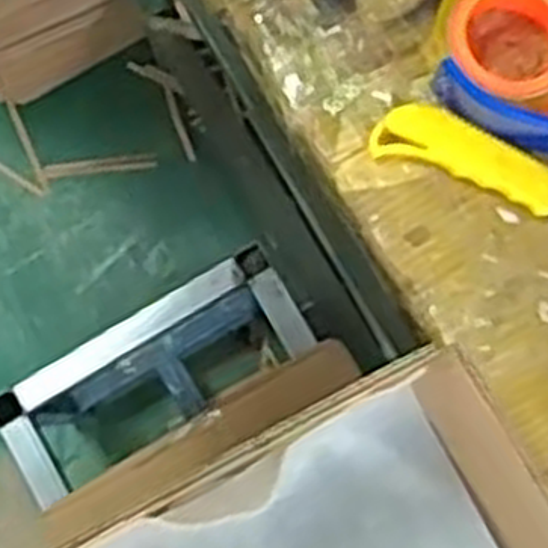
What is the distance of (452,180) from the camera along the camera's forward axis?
71.2 centimetres

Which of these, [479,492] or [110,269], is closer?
[479,492]

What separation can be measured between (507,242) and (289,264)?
2.527ft

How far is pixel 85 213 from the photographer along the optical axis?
4.895 feet

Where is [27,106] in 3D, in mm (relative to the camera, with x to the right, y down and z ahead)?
(-325, -221, 1512)

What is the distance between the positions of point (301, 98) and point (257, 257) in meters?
0.410

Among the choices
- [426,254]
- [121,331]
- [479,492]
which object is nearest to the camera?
[426,254]

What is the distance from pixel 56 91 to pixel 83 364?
54.5 centimetres

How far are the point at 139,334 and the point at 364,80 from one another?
0.471 meters

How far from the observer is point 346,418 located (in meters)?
0.781

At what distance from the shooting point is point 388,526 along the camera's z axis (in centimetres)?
76.7

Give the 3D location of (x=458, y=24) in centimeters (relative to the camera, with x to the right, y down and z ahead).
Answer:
(11.3, -15.2, 69.2)

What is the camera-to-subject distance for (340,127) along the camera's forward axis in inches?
28.16

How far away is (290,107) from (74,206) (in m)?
0.815

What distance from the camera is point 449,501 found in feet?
2.494

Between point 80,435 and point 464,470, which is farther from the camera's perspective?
point 80,435

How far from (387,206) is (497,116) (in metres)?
0.087

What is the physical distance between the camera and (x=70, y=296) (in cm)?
148.6

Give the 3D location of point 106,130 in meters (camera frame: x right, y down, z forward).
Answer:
(-0.220, -0.188, 1.506)

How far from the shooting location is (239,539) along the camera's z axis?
0.775 metres

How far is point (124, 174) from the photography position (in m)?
1.501

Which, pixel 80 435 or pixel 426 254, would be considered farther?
pixel 80 435

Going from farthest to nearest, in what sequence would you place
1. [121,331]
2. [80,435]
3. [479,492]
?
1. [80,435]
2. [121,331]
3. [479,492]
